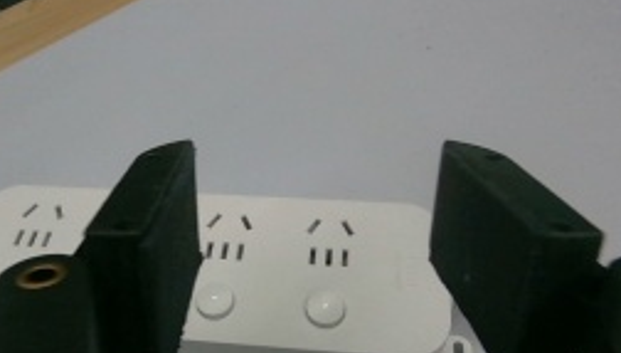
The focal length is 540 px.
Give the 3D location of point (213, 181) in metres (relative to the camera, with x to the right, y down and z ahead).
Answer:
(-0.051, 0.003, 0.276)

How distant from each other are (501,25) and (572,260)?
303 mm

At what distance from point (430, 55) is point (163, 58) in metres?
0.167

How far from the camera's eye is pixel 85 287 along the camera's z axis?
0.071 meters

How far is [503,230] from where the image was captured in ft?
0.283

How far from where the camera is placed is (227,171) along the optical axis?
280 millimetres

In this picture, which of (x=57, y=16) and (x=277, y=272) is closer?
(x=277, y=272)

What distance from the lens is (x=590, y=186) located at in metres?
0.268

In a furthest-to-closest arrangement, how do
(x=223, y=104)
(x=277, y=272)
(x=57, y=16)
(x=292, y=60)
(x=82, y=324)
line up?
(x=57, y=16) → (x=292, y=60) → (x=223, y=104) → (x=277, y=272) → (x=82, y=324)

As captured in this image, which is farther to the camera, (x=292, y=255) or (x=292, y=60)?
(x=292, y=60)

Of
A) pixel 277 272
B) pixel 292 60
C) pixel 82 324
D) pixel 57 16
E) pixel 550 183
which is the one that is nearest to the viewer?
pixel 82 324

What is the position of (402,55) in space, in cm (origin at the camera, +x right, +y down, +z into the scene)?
(5.6, -7.4, 33.5)

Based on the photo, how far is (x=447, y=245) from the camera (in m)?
0.108

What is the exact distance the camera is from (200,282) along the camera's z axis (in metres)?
0.205

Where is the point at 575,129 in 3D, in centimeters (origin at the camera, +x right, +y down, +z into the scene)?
(13.9, -2.4, 29.2)

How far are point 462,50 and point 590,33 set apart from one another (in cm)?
8.0

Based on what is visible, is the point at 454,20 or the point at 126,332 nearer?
the point at 126,332

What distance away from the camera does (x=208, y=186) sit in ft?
0.899

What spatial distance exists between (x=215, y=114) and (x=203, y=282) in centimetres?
12.8

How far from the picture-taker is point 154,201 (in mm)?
87

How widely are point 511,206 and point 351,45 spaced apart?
0.272 metres

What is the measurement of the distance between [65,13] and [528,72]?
1.080ft

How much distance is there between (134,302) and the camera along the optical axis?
7.9 centimetres
